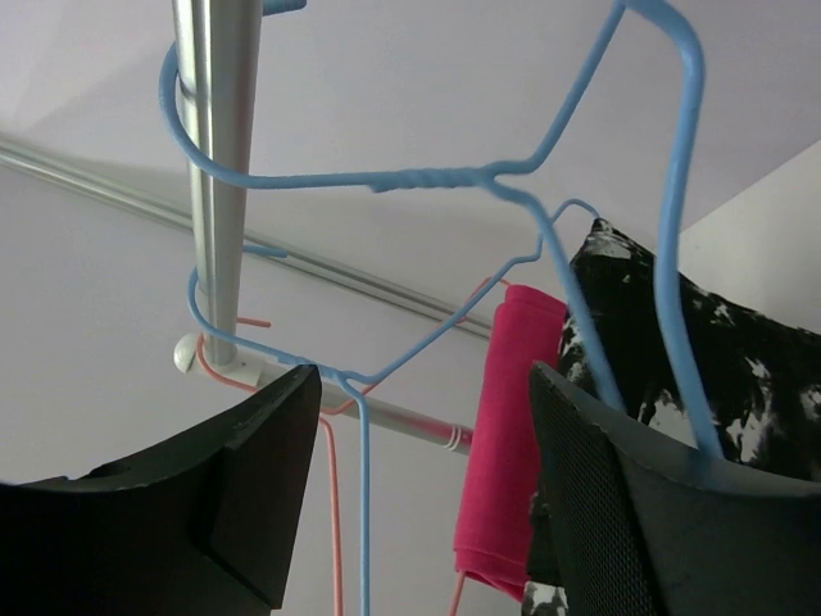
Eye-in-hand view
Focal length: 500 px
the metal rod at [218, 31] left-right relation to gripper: Left.
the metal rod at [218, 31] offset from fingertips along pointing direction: 4.2 cm.
